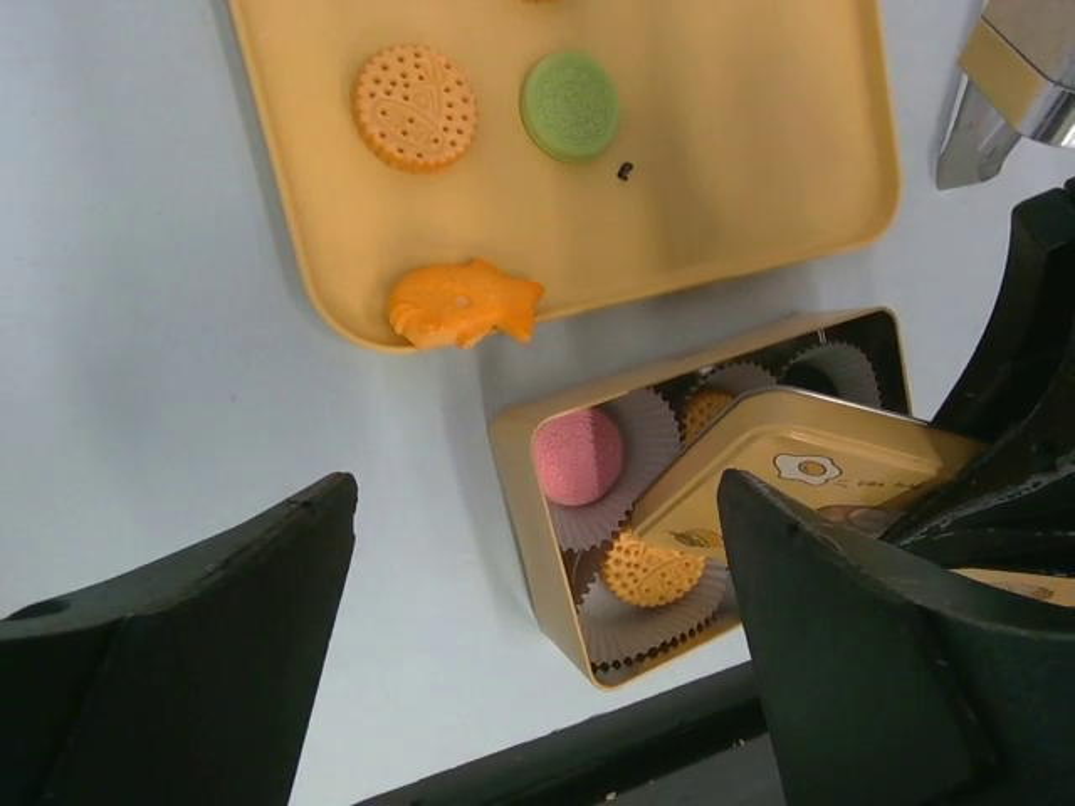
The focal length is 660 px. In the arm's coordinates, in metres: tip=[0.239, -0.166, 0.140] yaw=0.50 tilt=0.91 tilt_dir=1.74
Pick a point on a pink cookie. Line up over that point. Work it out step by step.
Pink cookie: at (580, 444)
Where the gripper would land: (418, 440)
Gap right in the image ≈ 0.064 m
Gap up in the image ≈ -0.003 m
Image right, in the arm's axes = (cos(yaw), sin(yaw)) = (cos(0.50), sin(0.50)) = (0.878, 0.479)
Image up, in the arm's axes = (-sin(yaw), cos(yaw)) = (-0.479, 0.878)
Move = gap right · image right + gap up · image up = 0.064 · (0.878, 0.479) + (-0.003) · (-0.479, 0.878) = (0.058, 0.028) m
Goal = tip + move = (0.239, -0.166) + (0.058, 0.028) = (0.297, -0.138) m
Length of the move = √(0.058² + 0.028²) = 0.064 m
Lined up already (within 0.02 m)? 0.064 ≥ 0.02, so no
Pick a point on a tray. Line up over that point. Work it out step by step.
Tray: at (760, 138)
Where the gripper would land: (418, 440)
Gap right in the image ≈ 0.171 m
Gap up in the image ≈ 0.144 m
Image right, in the arm's axes = (cos(yaw), sin(yaw)) = (cos(0.50), sin(0.50)) = (0.878, 0.479)
Image up, in the arm's axes = (-sin(yaw), cos(yaw)) = (-0.479, 0.878)
Move = gap right · image right + gap up · image up = 0.171 · (0.878, 0.479) + 0.144 · (-0.479, 0.878) = (0.081, 0.208) m
Goal = tip + move = (0.239, -0.166) + (0.081, 0.208) = (0.320, 0.042) m
Length of the move = √(0.081² + 0.208²) = 0.223 m
Lined up already (within 0.02 m)? 0.223 ≥ 0.02, so no
